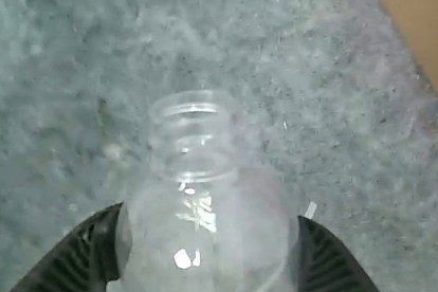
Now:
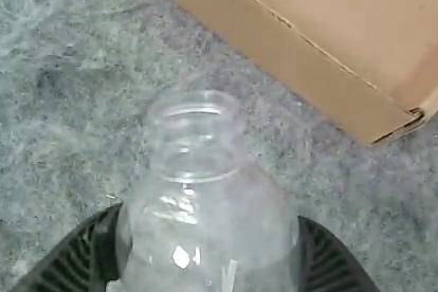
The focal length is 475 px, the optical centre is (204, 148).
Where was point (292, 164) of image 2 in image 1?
[390, 133]
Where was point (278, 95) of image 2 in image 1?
[402, 63]
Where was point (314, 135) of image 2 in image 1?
[421, 113]
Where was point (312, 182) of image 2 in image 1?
[400, 155]
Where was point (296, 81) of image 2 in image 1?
[432, 59]
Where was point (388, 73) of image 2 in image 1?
out of view
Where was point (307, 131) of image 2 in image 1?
[416, 107]
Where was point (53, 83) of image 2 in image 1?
out of view
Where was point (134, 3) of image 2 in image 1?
out of view
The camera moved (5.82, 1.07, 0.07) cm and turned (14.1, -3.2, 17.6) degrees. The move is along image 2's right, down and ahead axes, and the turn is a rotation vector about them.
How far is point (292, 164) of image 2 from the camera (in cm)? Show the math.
In image 1: (390, 133)
Lens distortion: small
Without the rotation = (390, 133) rotated by (-14.1, 3.2, -17.6) degrees = (427, 188)
Disparity in x = 427 − 292 = 135 px
Pixels from centre = 427 − 204 = 223 px
Depth = (focal length × move right − pixels from centre × move ahead) / disparity = (475 × 5.82 − 223 × 0.07) / 135 = (2764.5 − 15.61) / 135 = 2748.89 / 135 = 20.4 cm
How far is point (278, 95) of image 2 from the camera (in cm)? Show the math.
In image 1: (402, 63)
Lens distortion: small
Without the rotation = (402, 63) rotated by (-14.1, 3.2, -17.6) degrees = (410, 119)
Disparity in x = 410 − 278 = 132 px
Pixels from centre = 410 − 204 = 206 px
Depth = (focal length × move right − pixels from centre × move ahead) / disparity = (475 × 5.82 − 206 × 0.07) / 132 = (2764.5 − 14.42) / 132 = 2750.08 / 132 = 20.8 cm
